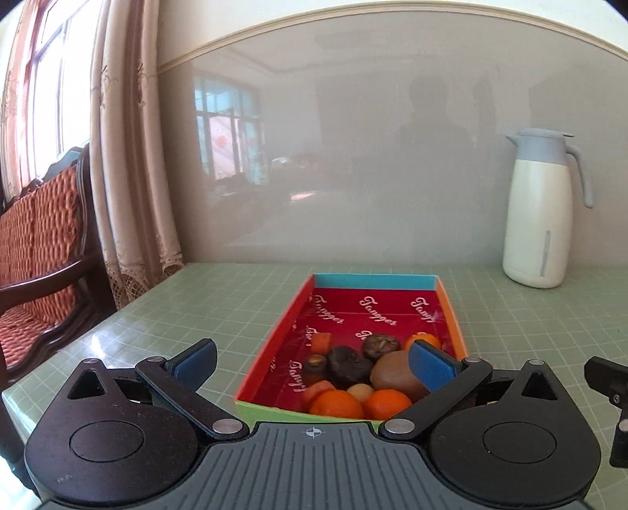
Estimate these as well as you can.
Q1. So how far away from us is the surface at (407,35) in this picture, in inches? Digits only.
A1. 16.2

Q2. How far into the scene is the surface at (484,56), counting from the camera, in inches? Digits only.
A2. 14.9

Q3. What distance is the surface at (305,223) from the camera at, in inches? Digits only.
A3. 24.0

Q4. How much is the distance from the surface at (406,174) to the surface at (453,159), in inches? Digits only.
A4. 3.9

